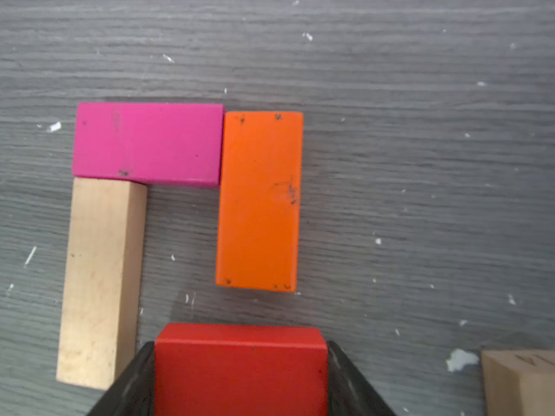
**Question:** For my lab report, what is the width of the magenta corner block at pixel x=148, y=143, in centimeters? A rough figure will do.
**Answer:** 3 cm

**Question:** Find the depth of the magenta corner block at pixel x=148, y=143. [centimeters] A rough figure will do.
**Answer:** 10 cm

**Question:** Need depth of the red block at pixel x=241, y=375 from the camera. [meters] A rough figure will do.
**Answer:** 0.08 m

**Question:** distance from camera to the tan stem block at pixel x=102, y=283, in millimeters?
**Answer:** 95 mm

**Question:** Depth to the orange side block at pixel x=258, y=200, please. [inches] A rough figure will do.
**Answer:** 3 in

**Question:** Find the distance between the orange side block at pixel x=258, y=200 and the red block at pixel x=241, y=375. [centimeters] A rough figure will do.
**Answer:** 5 cm

